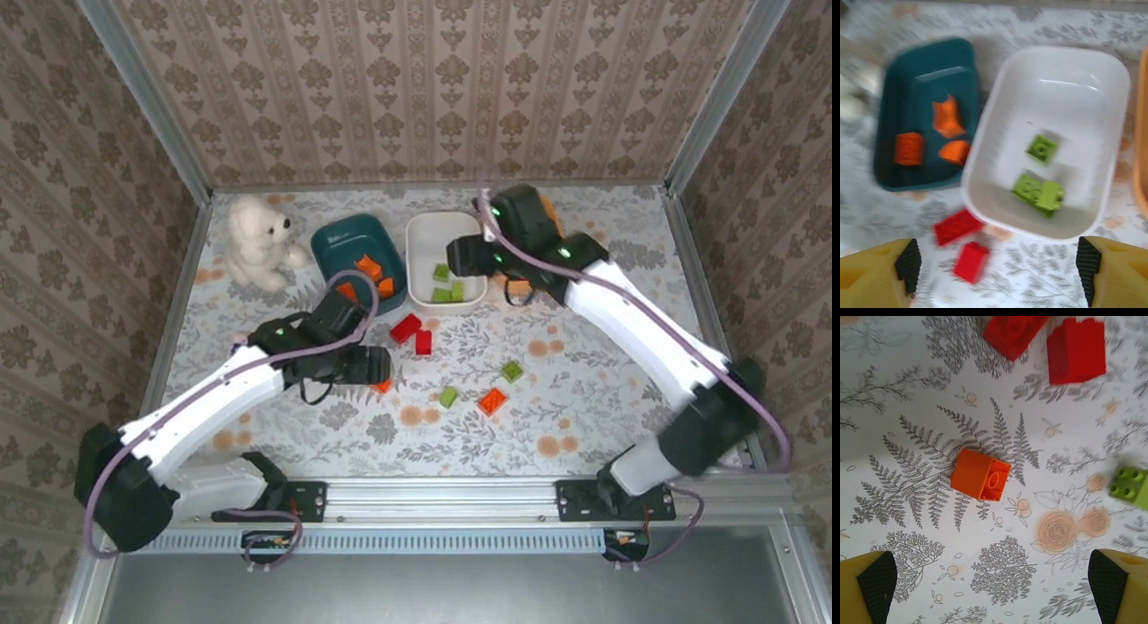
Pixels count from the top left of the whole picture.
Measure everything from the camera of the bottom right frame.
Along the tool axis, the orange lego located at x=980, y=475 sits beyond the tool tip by 8.9 centimeters.
